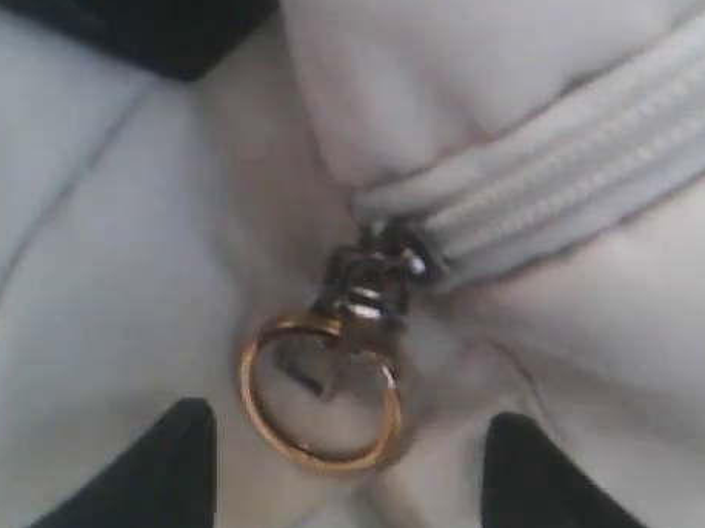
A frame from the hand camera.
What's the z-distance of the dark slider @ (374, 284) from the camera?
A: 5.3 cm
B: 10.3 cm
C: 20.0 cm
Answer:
B
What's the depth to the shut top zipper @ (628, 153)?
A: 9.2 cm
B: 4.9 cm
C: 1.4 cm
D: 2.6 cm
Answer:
A
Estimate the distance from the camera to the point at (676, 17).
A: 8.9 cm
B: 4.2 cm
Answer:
A
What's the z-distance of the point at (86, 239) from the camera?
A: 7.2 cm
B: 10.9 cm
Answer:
B
